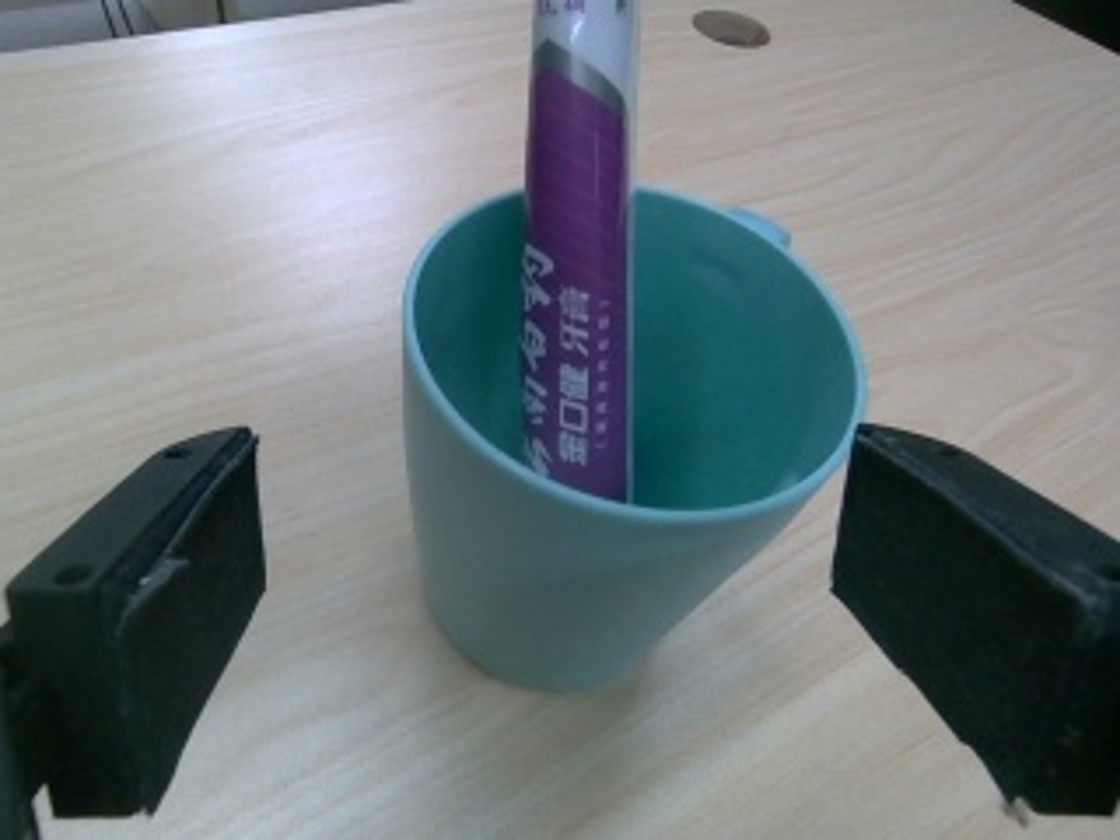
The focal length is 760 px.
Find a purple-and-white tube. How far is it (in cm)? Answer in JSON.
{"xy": [582, 99], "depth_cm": 12.9}
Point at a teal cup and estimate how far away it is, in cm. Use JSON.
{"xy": [565, 572], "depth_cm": 13.5}
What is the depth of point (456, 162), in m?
0.34
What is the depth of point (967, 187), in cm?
37.7
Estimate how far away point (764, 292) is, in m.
0.16
